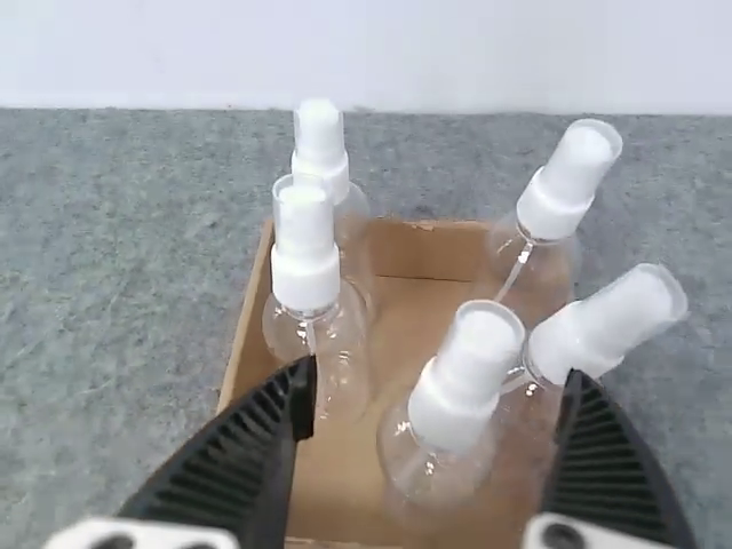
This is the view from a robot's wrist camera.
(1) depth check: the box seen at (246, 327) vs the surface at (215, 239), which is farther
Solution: The surface at (215, 239) is the more distant one.
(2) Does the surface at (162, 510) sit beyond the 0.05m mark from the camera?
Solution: Yes.
